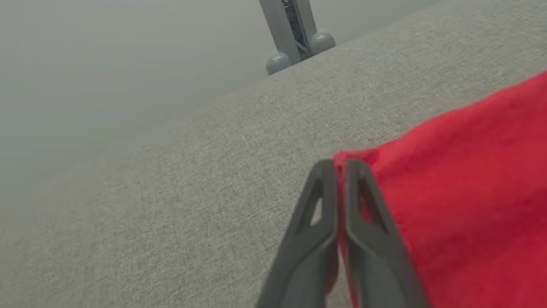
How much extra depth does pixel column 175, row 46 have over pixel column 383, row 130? 34.1 cm
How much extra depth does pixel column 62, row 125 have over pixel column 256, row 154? 33.7 cm
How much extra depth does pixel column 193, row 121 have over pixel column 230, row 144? 4.8 cm
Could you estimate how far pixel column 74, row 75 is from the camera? 55.3 cm
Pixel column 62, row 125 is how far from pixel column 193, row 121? 34.5 cm
